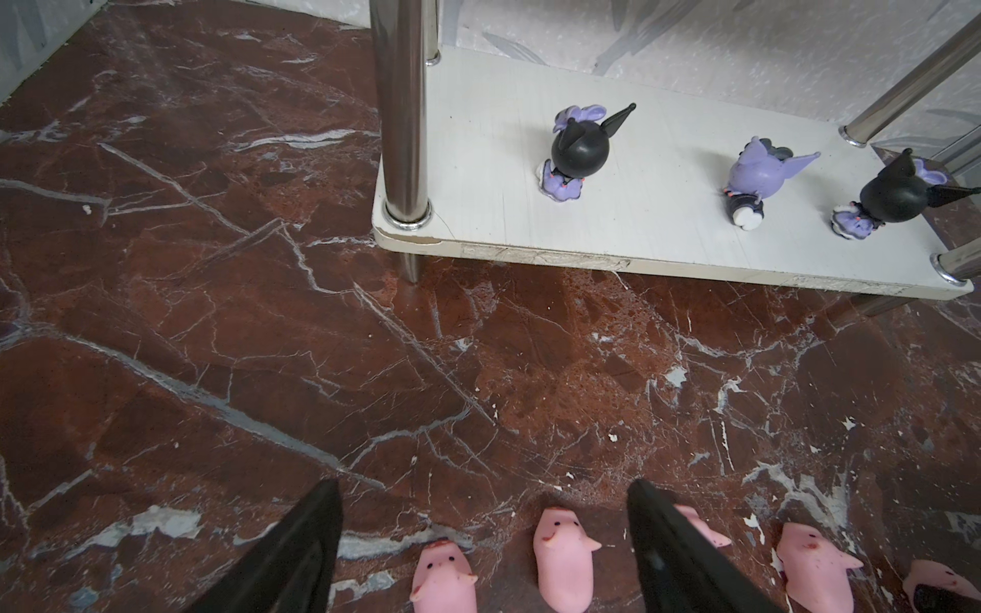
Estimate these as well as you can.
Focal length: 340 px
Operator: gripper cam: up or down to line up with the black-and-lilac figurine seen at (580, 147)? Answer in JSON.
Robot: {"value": "up"}
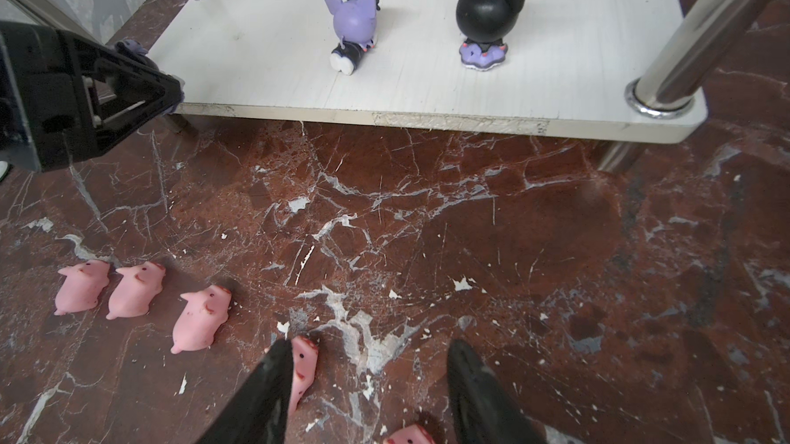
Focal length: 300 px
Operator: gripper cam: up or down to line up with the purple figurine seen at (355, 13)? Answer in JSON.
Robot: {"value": "up"}
